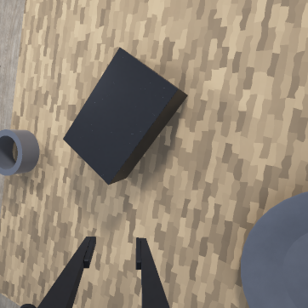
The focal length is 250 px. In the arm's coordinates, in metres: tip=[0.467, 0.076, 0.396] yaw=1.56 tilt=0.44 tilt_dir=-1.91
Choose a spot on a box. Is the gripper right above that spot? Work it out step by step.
Box: at (122, 116)
Spot straight below the gripper: (206, 166)
Error right in the image ≈ -0.123 m
Error up in the image ≈ 0.079 m
Image right, in the arm's axes = (cos(yaw), sin(yaw)) = (cos(1.56), sin(1.56)) = (0.011, 1.000)
Image up, in the arm's axes = (-sin(yaw), cos(yaw)) = (-1.000, 0.011)
Move = error right · image right + error up · image up = -0.123 · (0.011, 1.000) + 0.079 · (-1.000, 0.011) = (-0.080, -0.122) m
New position = tip + move = (0.467, 0.076) + (-0.080, -0.122) = (0.387, -0.046) m
Distance to move = √((-0.080)² + (-0.122)²) = 0.146 m
Lined up (within 0.02 m)? 0.146 ≥ 0.02, so no
